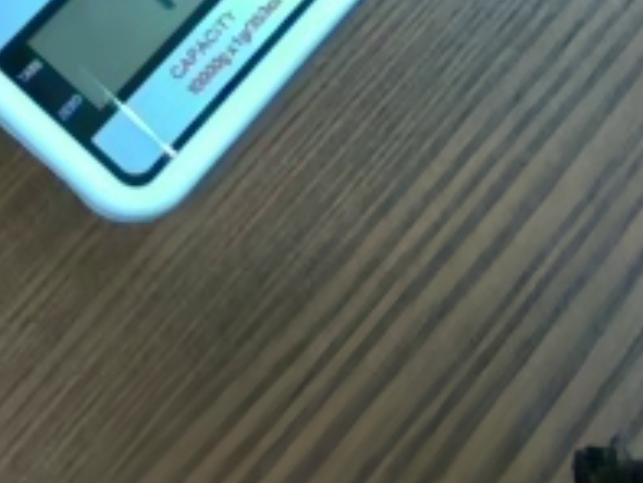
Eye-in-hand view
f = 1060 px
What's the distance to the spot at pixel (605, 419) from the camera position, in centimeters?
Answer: About 23.5 cm
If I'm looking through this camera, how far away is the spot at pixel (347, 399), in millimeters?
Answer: About 221 mm
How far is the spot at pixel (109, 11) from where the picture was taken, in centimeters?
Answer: About 20.3 cm
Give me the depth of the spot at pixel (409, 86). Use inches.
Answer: About 9.4 in
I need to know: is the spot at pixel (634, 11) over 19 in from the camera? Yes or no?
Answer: No
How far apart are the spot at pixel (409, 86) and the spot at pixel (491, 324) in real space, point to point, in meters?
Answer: About 0.053 m
